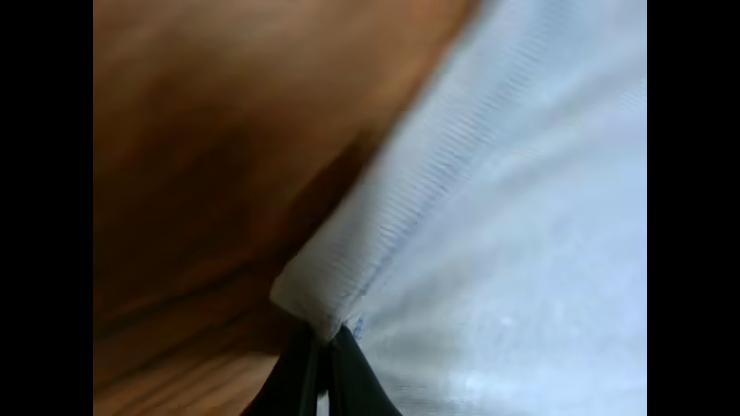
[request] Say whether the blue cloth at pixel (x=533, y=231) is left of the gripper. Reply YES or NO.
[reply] NO
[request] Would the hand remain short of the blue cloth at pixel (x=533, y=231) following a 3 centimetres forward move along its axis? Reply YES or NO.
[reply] NO
